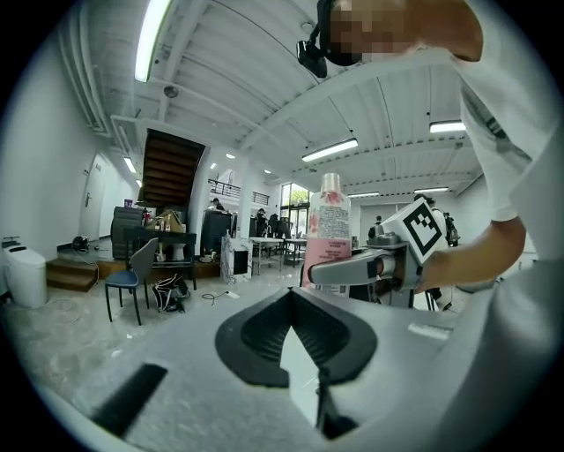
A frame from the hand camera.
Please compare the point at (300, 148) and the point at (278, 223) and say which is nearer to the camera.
The point at (300, 148).
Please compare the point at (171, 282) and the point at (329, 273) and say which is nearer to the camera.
The point at (329, 273).
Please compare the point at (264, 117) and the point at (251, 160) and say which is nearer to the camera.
The point at (264, 117).
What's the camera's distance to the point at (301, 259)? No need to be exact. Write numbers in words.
Four hundred twenty-six centimetres.
